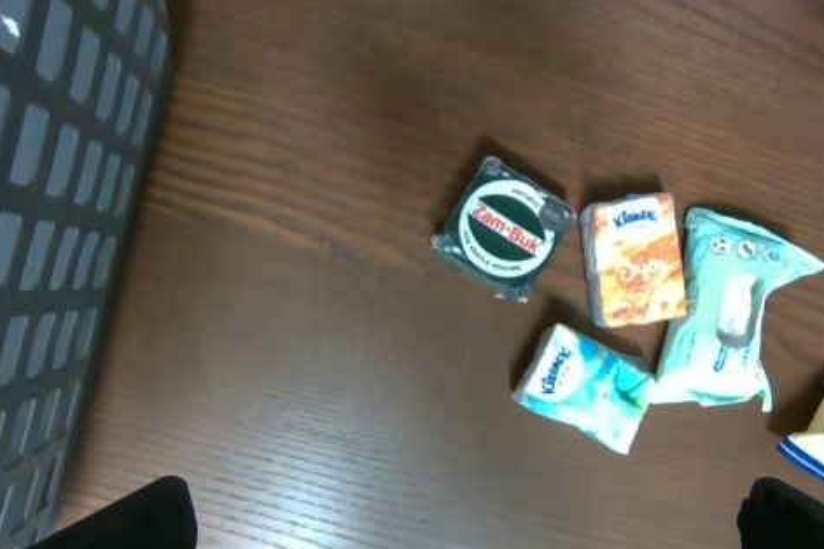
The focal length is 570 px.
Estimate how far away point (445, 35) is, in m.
0.35
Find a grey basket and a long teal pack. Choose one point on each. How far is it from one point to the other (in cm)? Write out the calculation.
Grey basket: at (35, 72), depth: about 18.0 cm
Long teal pack: at (744, 261), depth: about 33.4 cm
Gap in the image plane: about 30.7 cm
Depth gap = 33.4 - 18.0 = 15.4 cm
Distance = sqrt(gap in the image plane^2 + depth gap^2) = sqrt(30.7^2 + 15.4^2) = 34.3 cm
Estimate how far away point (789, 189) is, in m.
0.38
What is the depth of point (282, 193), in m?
0.33
